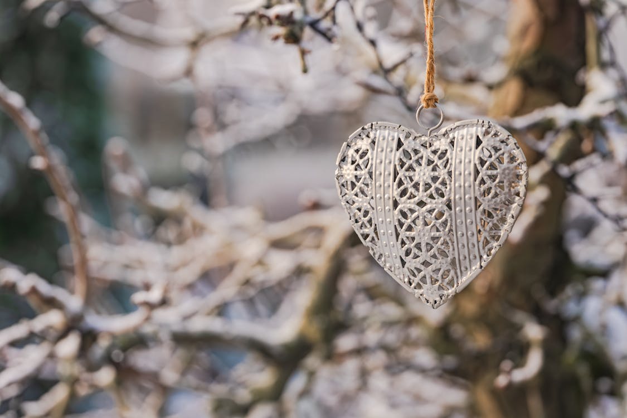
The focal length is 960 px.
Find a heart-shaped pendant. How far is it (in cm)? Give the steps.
Location: (431, 200)
Edge pixels: (339, 193), (520, 208)
Size in the image = √((520 - 339)² + (208 - 193)²) = 182 px
Real size ≈ 7.6 cm
Distance = focal length × real size / size in the image = 960 × 7.6 / 182 = 40.1 cm
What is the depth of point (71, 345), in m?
0.509
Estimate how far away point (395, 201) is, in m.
0.407
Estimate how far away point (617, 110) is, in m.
0.470
